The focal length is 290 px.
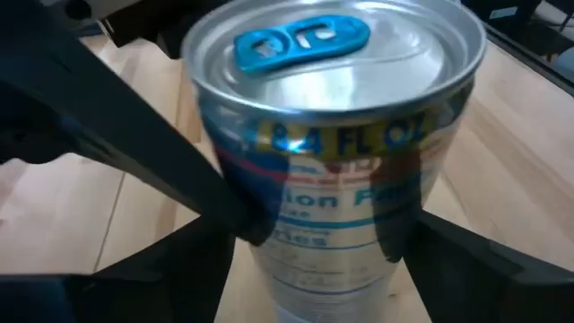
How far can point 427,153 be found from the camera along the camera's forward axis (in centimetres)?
6.4

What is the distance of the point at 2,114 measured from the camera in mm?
72

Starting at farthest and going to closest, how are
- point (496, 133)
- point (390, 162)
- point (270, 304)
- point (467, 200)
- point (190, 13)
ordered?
point (496, 133) → point (467, 200) → point (270, 304) → point (190, 13) → point (390, 162)

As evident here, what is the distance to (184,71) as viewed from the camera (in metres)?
0.32

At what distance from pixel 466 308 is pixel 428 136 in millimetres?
43

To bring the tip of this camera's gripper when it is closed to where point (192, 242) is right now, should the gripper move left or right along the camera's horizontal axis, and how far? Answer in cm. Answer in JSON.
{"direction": "left", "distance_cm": 3.4}

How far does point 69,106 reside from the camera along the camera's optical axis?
0.164 ft

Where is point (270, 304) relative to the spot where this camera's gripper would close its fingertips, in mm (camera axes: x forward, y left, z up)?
(38, 20, -52)

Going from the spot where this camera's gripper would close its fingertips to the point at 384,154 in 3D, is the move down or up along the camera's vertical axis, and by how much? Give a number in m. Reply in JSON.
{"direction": "up", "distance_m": 0.021}

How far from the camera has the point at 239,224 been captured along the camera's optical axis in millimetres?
73

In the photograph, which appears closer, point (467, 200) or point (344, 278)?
point (344, 278)

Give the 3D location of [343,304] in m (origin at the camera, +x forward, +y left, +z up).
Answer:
(0.097, -0.018, -0.047)

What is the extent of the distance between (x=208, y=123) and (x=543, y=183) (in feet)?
0.70

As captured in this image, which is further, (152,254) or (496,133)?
(496,133)

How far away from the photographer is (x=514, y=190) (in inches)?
7.09

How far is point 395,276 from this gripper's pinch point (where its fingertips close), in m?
0.07

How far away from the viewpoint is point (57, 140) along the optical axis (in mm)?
84

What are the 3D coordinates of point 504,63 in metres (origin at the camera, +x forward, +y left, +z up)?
(0.279, -0.209, 0.098)

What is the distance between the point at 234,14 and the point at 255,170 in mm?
49

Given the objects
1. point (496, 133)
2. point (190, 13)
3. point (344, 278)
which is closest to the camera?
point (344, 278)

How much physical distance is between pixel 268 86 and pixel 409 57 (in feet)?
0.11

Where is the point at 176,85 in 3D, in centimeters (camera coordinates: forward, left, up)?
(30.0, 11.7, 8.2)

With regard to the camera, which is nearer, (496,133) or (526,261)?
(526,261)

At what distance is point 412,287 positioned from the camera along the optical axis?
0.482 ft

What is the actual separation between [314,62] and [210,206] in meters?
0.04

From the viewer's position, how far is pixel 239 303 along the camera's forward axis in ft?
0.49

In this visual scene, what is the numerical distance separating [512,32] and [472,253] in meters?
0.63
